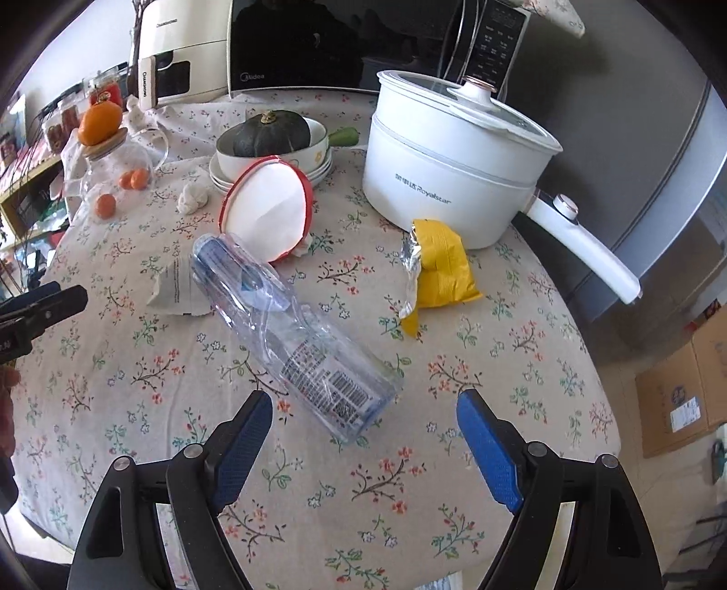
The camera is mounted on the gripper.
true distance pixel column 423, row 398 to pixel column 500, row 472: 0.156 m.
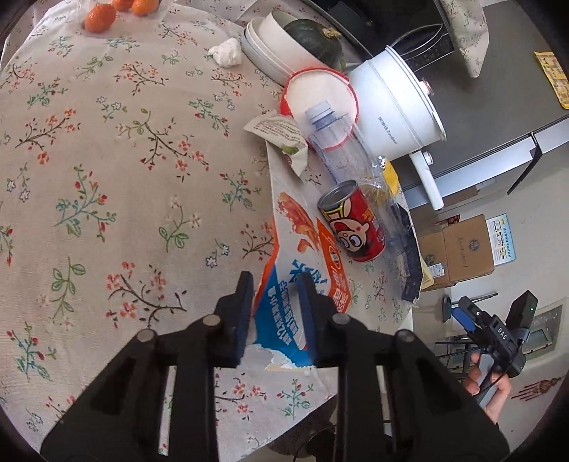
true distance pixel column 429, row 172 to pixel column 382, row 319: 0.365 m.
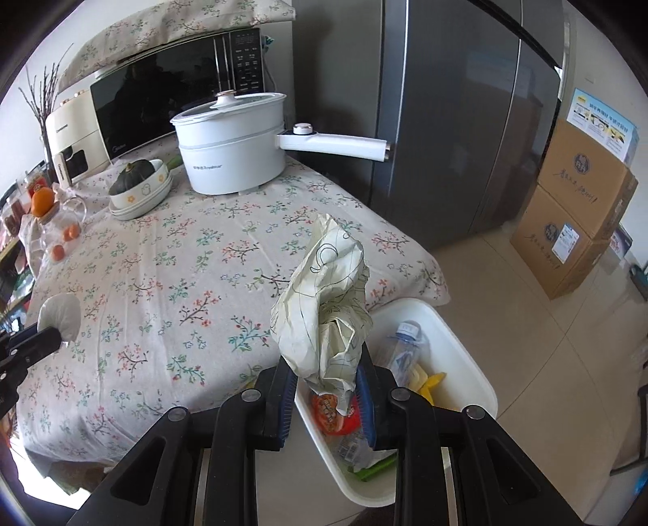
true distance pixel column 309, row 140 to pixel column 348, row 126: 0.207 m.
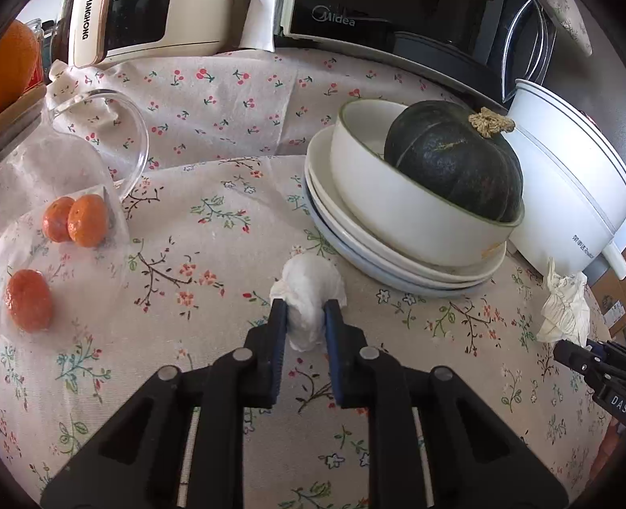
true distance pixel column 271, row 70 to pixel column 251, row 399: 0.237 m.
